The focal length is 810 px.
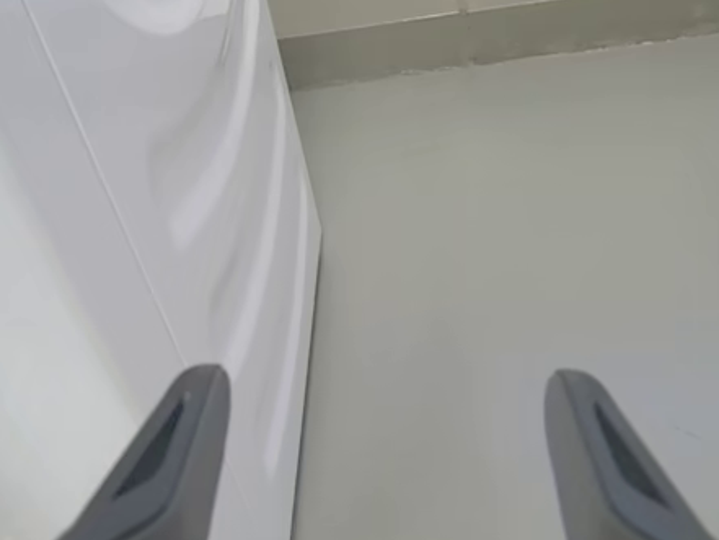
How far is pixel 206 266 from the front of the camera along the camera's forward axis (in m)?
0.389

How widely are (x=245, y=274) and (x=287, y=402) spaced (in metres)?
0.106

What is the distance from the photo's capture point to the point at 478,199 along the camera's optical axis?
2.375 feet

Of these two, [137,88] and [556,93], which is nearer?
[137,88]

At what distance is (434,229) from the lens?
2.300ft

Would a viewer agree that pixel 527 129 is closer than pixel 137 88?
No

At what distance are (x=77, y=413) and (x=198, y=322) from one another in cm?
8.7

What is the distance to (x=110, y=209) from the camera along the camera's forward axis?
0.960ft

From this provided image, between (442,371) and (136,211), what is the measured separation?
319mm

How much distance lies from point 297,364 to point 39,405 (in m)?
0.276

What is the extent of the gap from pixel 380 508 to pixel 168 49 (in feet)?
0.996

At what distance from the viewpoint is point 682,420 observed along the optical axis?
508 millimetres

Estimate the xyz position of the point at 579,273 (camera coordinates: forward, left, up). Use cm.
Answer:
(62.9, -17.6, -0.2)

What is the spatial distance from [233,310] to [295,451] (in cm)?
14.2

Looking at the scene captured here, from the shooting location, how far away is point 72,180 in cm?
26.5

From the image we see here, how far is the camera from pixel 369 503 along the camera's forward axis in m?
0.506

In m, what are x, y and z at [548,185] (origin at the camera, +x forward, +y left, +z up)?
(0.722, -0.174, 0.079)

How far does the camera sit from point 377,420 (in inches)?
21.85

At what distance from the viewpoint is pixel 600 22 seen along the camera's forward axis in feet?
2.888

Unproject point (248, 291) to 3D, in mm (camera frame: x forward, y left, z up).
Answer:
(462, 64, -12)
